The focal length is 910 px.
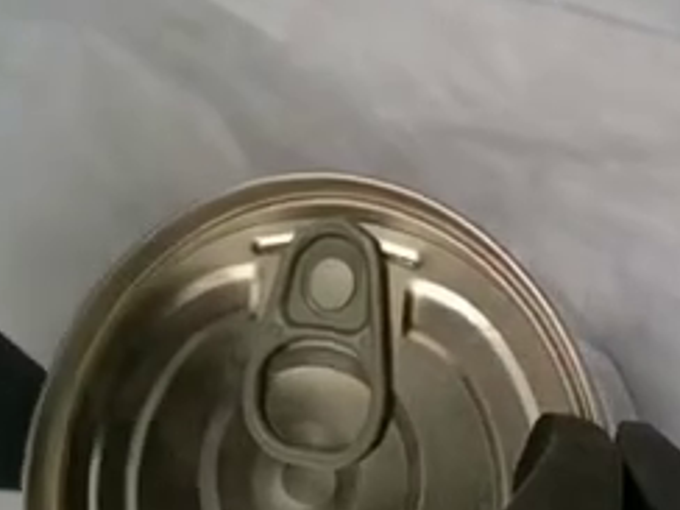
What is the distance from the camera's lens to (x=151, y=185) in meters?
0.22

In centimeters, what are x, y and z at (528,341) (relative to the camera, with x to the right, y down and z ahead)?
(2.4, 1.1, 11.1)

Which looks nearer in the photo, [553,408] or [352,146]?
[553,408]

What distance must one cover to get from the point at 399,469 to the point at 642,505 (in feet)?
0.14

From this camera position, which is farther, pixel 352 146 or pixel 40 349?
pixel 40 349

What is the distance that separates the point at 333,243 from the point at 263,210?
0.01 metres

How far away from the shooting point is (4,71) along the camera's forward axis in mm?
262

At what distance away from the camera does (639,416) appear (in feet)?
0.45

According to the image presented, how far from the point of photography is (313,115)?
0.19 meters

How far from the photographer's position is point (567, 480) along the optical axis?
8.2 centimetres

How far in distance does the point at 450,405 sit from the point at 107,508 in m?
0.05

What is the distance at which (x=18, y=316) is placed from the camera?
24.1cm

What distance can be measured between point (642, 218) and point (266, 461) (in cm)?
7.2

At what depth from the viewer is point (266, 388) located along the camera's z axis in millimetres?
123

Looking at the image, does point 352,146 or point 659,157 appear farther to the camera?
point 352,146

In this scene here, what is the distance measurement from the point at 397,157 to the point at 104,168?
0.09 m

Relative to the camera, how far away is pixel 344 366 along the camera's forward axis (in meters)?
0.12

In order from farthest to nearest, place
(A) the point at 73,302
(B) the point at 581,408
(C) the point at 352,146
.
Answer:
(A) the point at 73,302 → (C) the point at 352,146 → (B) the point at 581,408

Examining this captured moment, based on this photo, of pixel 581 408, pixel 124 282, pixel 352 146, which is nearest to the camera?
pixel 581 408

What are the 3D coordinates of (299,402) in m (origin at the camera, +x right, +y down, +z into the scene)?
(-0.005, 0.020, 0.121)

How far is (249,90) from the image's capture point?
0.20 m

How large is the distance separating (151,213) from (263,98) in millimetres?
39

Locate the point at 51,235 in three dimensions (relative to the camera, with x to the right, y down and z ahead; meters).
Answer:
(-0.069, -0.004, 0.239)
